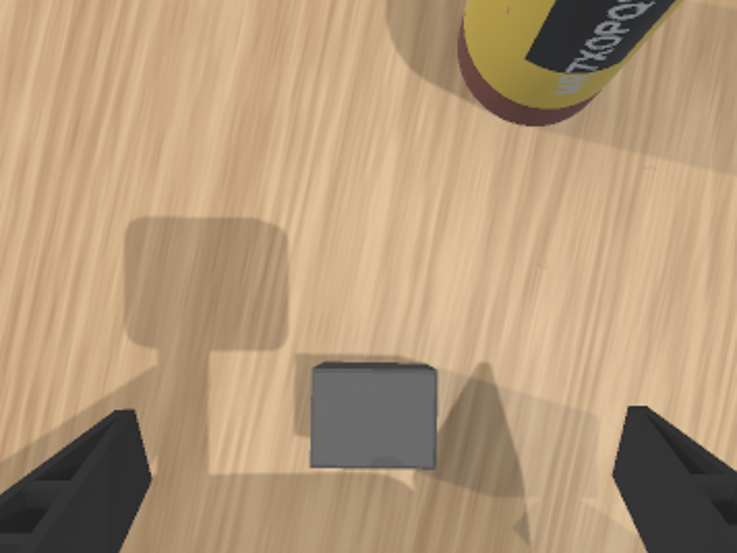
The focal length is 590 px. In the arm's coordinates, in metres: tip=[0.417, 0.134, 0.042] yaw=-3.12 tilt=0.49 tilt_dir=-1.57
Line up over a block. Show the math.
Block: at (373, 415)
Spot straight below the gripper: (382, 421)
Gap right in the image ≈ -0.002 m
Gap up in the image ≈ 0.002 m
Image right, in the arm's axes = (cos(yaw), sin(yaw)) = (cos(-3.12), sin(-3.12)) = (-1.000, -0.022)
Image up, in the arm's axes = (-sin(yaw), cos(yaw)) = (0.022, -1.000)
Move = gap right × image right + gap up × image up = -0.002 × (-1.000, -0.022) + 0.002 × (0.022, -1.000) = (0.002, -0.002) m
Target = tip + move = (0.417, 0.134) + (0.002, -0.002) = (0.419, 0.132) m
Length of the move = √(0.002² + (-0.002)²) = 0.003 m
Lined up before moving (within 0.02 m)? 0.003 < 0.02, so yes
